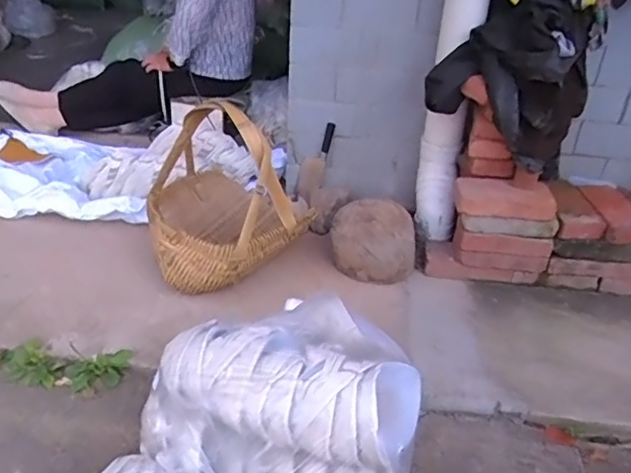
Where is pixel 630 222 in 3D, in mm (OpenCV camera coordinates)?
(823, -36, 1424)

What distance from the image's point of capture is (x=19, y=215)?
1.660 meters

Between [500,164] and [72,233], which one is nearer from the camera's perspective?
[500,164]

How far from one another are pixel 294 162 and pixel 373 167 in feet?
0.861

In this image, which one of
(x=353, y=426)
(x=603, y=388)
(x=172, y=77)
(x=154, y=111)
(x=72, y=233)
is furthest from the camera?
(x=154, y=111)

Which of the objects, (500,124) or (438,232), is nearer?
(500,124)

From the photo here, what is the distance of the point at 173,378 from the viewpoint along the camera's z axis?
946mm

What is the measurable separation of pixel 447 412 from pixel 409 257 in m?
0.435

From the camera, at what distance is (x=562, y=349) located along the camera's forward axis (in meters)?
1.308

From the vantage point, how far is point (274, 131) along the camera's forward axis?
6.821 feet

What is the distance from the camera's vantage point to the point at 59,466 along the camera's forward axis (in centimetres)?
102.3

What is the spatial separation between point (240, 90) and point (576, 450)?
158.5 cm

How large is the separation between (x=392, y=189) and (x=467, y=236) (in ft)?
1.438

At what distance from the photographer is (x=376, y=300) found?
1.419m

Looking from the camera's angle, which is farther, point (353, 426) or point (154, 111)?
point (154, 111)

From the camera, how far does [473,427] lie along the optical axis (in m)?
1.146

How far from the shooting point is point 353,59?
5.231 feet

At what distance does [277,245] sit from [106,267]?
472mm

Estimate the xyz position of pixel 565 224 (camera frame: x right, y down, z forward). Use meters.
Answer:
(0.645, -0.031, 1.407)

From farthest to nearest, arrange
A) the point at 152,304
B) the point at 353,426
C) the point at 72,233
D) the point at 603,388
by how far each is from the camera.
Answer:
the point at 72,233, the point at 152,304, the point at 603,388, the point at 353,426

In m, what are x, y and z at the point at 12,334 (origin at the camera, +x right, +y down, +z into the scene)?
(-0.703, 0.228, 1.268)

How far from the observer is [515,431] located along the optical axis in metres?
1.139

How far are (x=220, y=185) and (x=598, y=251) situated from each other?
1.055m
